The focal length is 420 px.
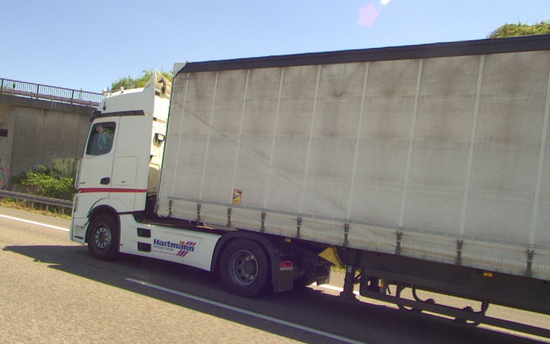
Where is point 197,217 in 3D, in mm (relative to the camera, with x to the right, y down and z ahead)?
(-1448, 809, 7802)

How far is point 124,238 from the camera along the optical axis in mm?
8715

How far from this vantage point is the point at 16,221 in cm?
1537

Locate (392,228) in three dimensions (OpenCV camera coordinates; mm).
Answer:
(1678, 788, 6072)

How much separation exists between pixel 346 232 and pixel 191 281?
3358 millimetres

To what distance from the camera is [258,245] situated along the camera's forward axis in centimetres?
720

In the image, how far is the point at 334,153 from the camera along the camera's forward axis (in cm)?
668

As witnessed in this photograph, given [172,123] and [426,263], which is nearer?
[426,263]

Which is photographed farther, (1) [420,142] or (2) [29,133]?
(2) [29,133]

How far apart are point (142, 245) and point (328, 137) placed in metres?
4.29

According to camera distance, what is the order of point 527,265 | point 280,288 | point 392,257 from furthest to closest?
point 280,288
point 392,257
point 527,265

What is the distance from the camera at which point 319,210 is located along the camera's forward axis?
21.8ft

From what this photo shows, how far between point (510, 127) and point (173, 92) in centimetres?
596

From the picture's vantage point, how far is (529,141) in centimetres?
547

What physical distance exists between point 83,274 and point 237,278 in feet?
9.07

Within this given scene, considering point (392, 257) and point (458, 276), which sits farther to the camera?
point (392, 257)

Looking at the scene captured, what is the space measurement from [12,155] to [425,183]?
29.9 meters

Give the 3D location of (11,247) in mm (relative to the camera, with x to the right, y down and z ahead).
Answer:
(-5862, 1614, 9115)

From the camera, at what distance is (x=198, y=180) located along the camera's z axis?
7.89m

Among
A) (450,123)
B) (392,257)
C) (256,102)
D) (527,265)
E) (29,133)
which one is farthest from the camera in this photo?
(29,133)

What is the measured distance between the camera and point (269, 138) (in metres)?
7.28

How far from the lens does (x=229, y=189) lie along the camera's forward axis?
7.50 meters

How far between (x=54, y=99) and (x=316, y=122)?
93.4 ft
